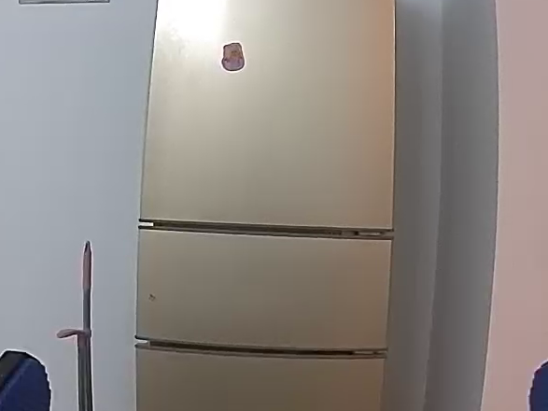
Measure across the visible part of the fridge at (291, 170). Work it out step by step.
True size ≈ 51.8 cm
Opposite edges: (143, 168), (393, 173)
Size in the image = sqrt((393 - 143)^2 + (173 - 168)^2) = 250 px
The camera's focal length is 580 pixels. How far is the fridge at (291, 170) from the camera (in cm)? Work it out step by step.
Depth = focal length * true size / size in the image = 580 * 51.8 / 250 = 120.2 cm
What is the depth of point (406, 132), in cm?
172.2
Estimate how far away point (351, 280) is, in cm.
116.1
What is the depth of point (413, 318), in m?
1.683
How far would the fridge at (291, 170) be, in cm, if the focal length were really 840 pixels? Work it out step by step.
Depth = focal length * true size / size in the image = 840 * 51.8 / 250 = 174.0 cm
